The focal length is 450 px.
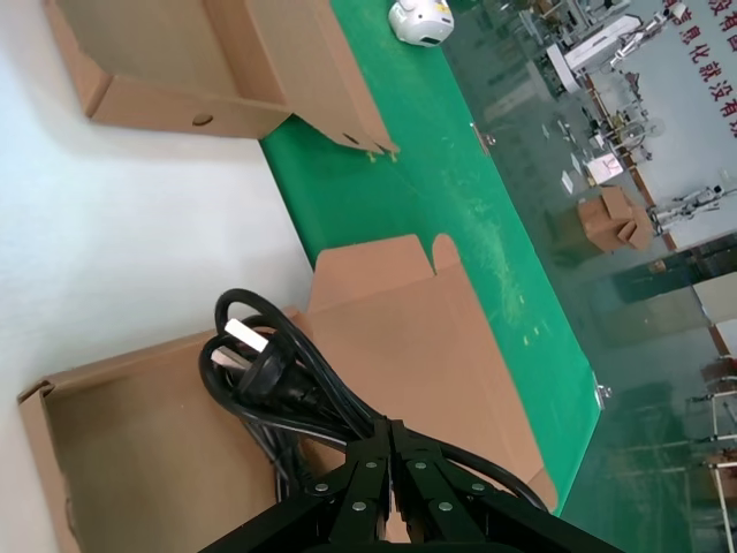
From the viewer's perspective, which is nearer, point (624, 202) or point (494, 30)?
point (624, 202)

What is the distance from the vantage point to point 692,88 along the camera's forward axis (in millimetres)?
5322

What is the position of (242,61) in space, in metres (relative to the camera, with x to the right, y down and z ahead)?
(-0.133, -0.226, 0.467)

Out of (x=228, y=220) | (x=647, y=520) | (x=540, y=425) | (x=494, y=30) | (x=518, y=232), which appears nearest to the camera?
(x=228, y=220)

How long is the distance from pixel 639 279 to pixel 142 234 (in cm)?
500.3

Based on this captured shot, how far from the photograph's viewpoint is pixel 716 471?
3502 mm

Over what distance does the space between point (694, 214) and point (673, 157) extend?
762mm

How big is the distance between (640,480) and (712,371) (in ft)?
10.102

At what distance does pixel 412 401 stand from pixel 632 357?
373.5cm

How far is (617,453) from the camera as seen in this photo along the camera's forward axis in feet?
8.959

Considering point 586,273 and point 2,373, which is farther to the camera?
point 586,273

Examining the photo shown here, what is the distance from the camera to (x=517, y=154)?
11.501 feet

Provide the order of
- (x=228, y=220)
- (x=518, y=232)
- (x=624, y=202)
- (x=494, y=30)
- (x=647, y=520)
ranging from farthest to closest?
(x=494, y=30) → (x=624, y=202) → (x=647, y=520) → (x=518, y=232) → (x=228, y=220)

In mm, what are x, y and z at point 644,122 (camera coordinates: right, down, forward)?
(3427, -1950, 5589)

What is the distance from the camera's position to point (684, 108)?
5.382 metres

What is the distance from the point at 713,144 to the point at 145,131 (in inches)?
263.12

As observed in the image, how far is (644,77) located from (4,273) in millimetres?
6855

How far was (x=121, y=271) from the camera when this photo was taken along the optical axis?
0.321 m

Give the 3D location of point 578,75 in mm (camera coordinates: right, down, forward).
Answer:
(2412, -2352, 5180)

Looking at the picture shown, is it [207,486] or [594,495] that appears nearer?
[207,486]

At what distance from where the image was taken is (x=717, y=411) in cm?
422.5

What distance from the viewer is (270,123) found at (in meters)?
0.438

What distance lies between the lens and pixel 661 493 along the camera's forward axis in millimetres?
2947
